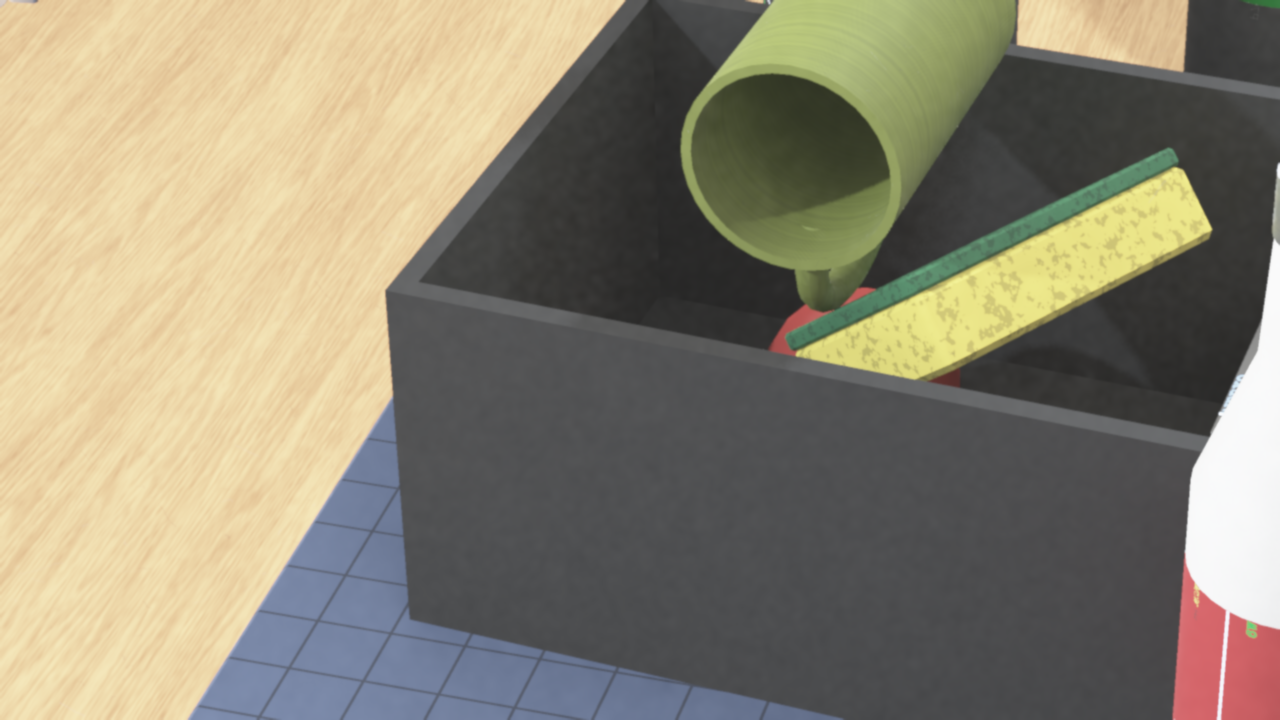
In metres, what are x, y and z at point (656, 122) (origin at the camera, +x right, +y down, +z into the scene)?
(0.006, -0.080, 1.209)

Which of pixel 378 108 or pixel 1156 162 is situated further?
pixel 378 108

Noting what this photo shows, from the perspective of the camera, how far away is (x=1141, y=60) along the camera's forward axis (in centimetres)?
311.9

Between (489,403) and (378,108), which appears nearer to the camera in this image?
(489,403)

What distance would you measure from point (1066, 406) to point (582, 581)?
0.665 ft

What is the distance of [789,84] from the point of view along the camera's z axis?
1.096 metres

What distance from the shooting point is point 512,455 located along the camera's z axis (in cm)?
105.2

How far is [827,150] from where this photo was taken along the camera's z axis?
3.571 ft

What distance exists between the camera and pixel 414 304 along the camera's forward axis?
1.036 m

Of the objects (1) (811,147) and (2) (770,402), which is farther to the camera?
(1) (811,147)

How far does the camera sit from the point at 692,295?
1242 millimetres

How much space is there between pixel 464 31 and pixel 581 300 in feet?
6.699

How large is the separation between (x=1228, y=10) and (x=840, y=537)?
281 mm

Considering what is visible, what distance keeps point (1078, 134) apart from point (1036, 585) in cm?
20.0

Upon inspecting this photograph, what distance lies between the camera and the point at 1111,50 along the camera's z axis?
123.43 inches

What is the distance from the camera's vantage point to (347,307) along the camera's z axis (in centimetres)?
282.1

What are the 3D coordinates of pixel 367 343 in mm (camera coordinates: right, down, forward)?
(-210, -13, 2777)

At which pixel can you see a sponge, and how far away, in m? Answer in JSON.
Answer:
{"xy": [1014, 276], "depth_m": 1.050}
